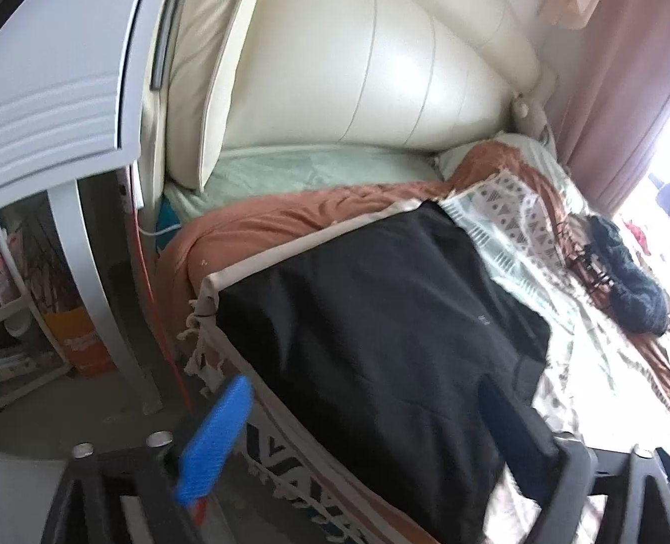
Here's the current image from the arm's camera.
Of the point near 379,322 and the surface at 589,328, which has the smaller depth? Should be the point near 379,322.
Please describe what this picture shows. The picture shows a robotic gripper positioned before a bed on which a dark piece of fabric is spread over patterned covers, with a desk to the left and a curtained window to the right.
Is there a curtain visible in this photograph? Yes, there is.
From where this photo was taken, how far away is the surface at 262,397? It's roughly 22.5cm from the lens.
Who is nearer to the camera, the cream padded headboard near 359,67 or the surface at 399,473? The surface at 399,473, I think.
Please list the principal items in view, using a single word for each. Bed, headboard, fabric, blanket, desk, curtain, gripper
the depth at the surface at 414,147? It's about 75.7cm away.
